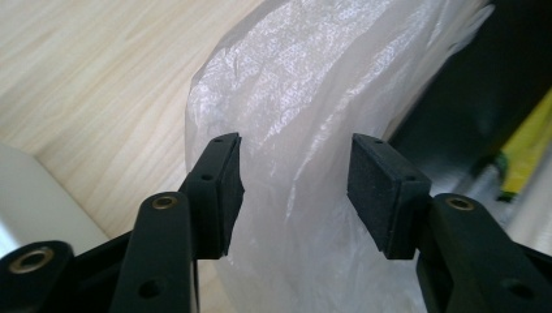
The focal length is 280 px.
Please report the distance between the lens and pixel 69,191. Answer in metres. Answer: 0.191 metres
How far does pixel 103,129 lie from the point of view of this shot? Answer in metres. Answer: 0.202 metres
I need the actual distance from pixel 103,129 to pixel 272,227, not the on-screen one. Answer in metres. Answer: 0.140 metres
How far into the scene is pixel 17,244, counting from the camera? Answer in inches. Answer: 4.1 inches
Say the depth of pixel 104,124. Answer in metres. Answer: 0.203 metres
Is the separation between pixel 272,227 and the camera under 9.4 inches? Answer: yes
